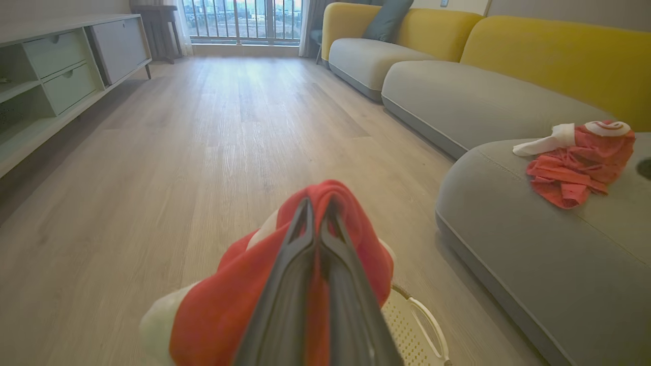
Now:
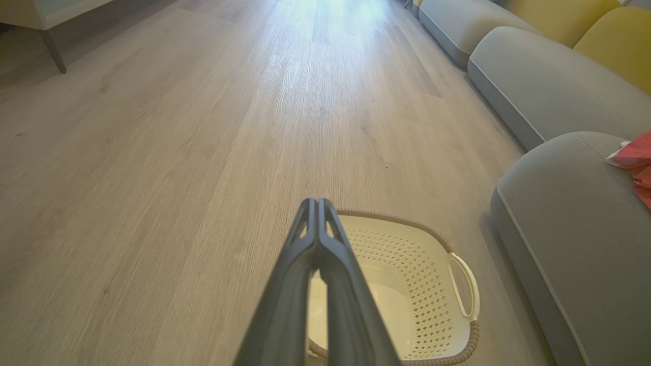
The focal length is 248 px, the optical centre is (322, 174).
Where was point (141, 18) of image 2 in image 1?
[67, 152]
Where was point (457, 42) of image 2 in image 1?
[367, 84]
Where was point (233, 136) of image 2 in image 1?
[185, 245]
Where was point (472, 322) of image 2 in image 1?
[445, 362]
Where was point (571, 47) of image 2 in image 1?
[458, 61]
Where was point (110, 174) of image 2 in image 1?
[65, 333]
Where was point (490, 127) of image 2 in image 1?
[418, 148]
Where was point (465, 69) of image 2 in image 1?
[381, 103]
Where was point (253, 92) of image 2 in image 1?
[195, 192]
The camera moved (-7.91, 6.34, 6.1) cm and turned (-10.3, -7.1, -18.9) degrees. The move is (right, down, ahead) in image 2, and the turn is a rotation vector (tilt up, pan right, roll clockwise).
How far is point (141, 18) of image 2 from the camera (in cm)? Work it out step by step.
Same point in image 1: (67, 152)
Lens distortion: too large to triangulate
Depth ≈ 115.3 cm
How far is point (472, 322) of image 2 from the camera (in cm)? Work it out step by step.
Same point in image 1: (445, 362)
Lens distortion: too large to triangulate
Depth ≈ 37.2 cm
